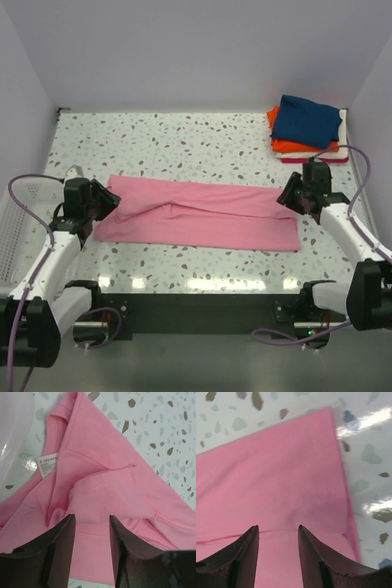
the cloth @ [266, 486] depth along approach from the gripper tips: 8.3 centimeters
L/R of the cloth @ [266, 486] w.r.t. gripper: left
